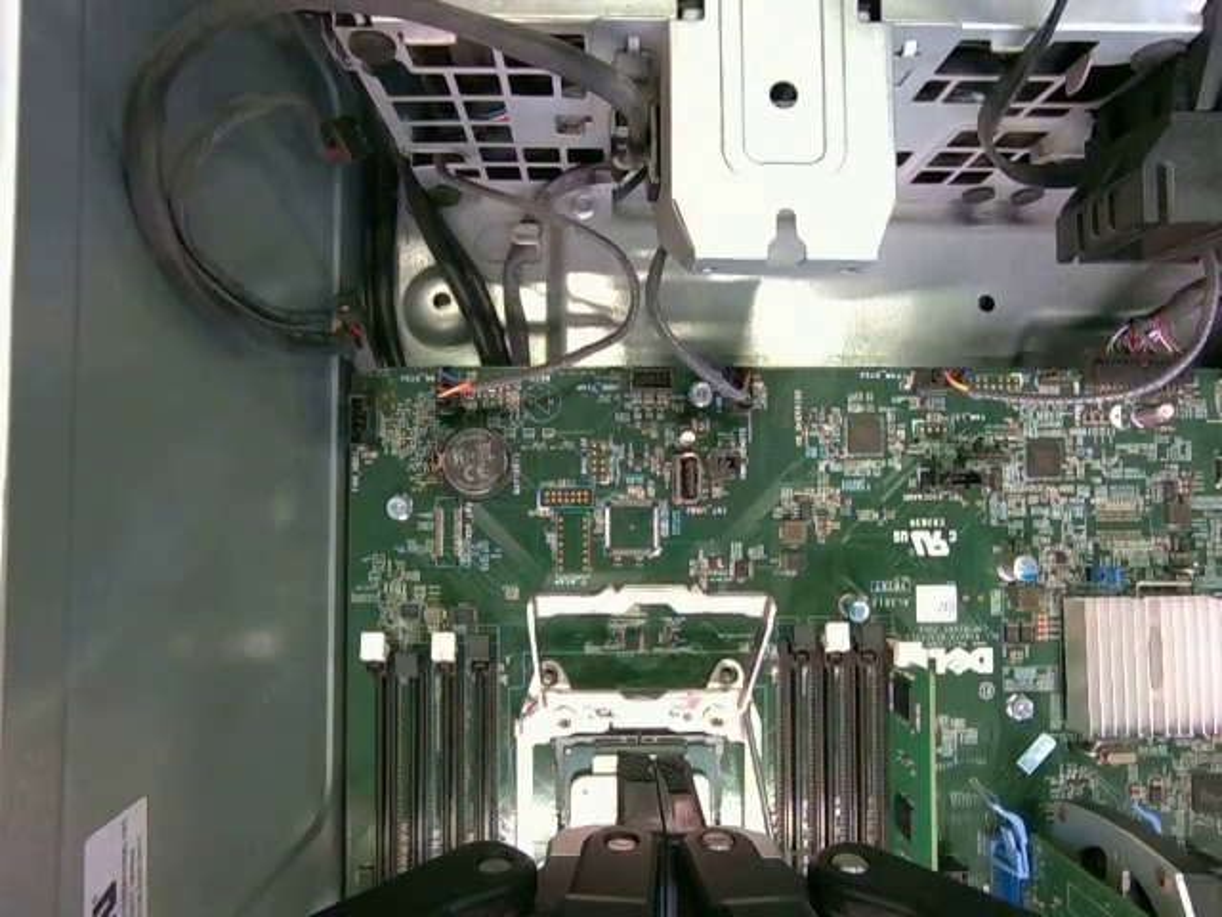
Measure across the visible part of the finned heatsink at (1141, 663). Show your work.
Physical span ~ 4.3 cm
Endpoints: (1141, 597), (1141, 738)
Apparent span = 738 - 597 = 141 px
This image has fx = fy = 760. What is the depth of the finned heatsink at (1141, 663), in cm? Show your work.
Depth = focal length * physical span / apparent span = 760 * 4.3 / 141 = 23.2 cm
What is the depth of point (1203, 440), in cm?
24.2
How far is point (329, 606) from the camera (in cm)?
22.7
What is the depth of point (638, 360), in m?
0.251
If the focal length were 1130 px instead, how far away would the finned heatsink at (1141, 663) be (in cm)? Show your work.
Depth = focal length * physical span / apparent span = 1130 * 4.3 / 141 = 34.5 cm
